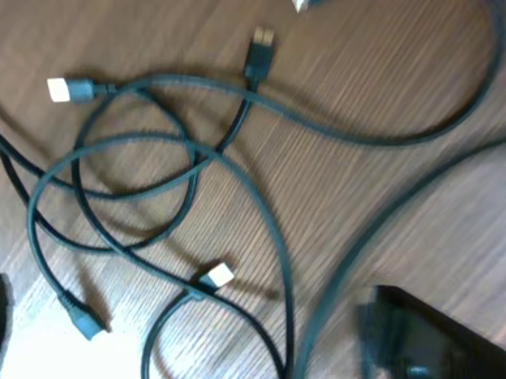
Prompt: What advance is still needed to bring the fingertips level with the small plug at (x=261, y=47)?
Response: ~7.7 inches

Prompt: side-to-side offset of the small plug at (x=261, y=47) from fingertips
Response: right by 1.6 inches

